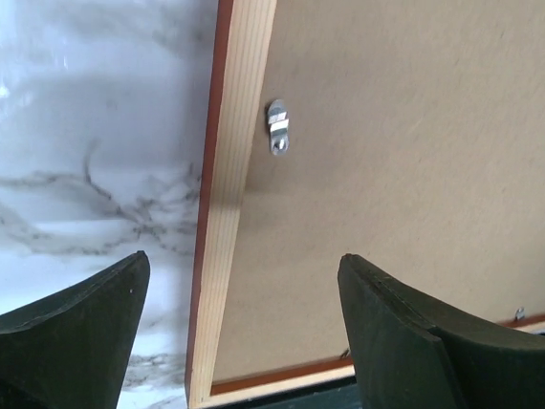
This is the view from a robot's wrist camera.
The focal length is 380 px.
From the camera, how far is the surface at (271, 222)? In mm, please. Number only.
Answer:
192
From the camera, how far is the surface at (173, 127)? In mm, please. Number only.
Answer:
147
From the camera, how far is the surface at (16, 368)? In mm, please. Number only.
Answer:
66
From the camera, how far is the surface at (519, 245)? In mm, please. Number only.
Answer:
290
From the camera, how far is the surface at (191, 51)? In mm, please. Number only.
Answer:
133
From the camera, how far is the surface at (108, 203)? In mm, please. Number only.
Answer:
157
